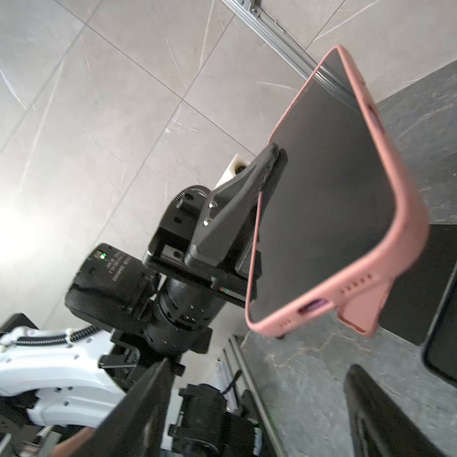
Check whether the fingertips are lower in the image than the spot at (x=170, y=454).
no
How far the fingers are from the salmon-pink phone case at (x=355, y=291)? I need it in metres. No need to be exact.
0.05 metres
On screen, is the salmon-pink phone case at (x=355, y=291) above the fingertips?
yes
